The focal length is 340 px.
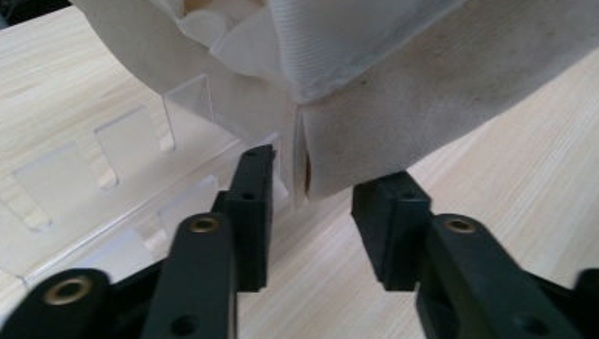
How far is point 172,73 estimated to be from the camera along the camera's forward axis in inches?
7.68

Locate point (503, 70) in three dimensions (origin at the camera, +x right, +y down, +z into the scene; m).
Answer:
(0.045, -0.022, 0.074)

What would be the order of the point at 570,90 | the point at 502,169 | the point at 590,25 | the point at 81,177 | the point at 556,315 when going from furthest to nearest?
the point at 570,90 → the point at 502,169 → the point at 81,177 → the point at 590,25 → the point at 556,315

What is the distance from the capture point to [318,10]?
0.065 metres

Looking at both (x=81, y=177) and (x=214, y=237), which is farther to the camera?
(x=81, y=177)

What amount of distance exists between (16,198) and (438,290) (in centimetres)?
26.0

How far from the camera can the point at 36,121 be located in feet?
0.848

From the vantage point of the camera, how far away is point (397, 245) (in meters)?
0.085

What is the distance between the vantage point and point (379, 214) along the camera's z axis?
0.291 ft

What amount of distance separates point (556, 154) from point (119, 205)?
1.013 ft

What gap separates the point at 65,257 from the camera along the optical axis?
7.57 inches

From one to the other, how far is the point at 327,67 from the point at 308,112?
0.035ft

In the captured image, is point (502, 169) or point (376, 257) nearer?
point (376, 257)

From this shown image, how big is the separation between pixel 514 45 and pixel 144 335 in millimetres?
86

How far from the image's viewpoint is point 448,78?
0.251 feet

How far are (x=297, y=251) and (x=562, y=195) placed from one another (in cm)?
18.4

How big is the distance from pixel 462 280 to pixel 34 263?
8.70 inches

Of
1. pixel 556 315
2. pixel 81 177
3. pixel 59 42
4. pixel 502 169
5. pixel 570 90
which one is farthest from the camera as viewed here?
pixel 59 42

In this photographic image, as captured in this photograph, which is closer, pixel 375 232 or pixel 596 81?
pixel 375 232

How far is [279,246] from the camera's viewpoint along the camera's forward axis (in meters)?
0.203

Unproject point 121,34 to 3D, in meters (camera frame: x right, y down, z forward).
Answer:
(-0.096, -0.073, 0.180)

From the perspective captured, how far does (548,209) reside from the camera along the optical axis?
0.223 metres

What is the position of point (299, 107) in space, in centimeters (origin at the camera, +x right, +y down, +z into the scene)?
(0.0, -1.4, 7.8)
